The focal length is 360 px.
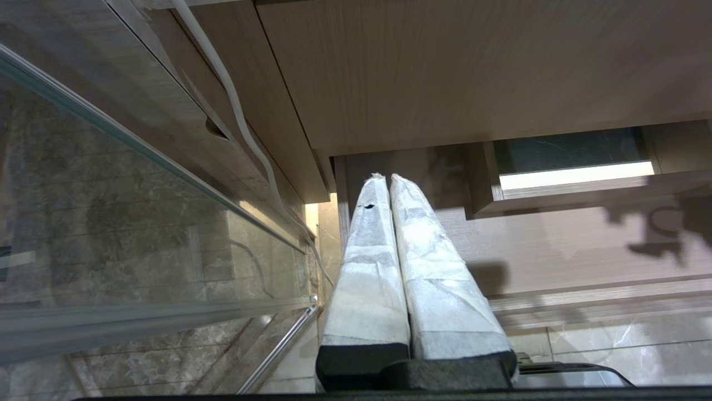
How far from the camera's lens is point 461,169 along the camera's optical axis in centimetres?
64.0

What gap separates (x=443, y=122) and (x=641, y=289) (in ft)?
1.770

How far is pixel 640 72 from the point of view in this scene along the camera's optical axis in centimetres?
33.7

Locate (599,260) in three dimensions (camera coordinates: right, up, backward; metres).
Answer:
(0.466, -0.102, -0.664)

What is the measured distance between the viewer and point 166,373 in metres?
0.681

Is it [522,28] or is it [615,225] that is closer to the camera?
[522,28]

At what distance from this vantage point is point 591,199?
23.92 inches

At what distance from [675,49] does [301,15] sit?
319mm

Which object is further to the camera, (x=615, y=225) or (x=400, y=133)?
(x=615, y=225)

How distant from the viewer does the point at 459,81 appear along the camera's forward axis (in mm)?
316

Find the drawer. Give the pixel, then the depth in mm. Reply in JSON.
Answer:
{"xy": [557, 250], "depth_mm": 656}

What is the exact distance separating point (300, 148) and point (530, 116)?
0.886 ft

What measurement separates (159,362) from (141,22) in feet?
2.211

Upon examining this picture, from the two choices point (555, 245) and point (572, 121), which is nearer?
point (572, 121)

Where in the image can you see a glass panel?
[112,222]

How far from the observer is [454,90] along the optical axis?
330mm

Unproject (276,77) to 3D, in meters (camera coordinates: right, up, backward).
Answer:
(-0.057, 0.099, -0.277)

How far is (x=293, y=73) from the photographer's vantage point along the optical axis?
0.274 metres

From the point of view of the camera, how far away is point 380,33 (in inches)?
9.44
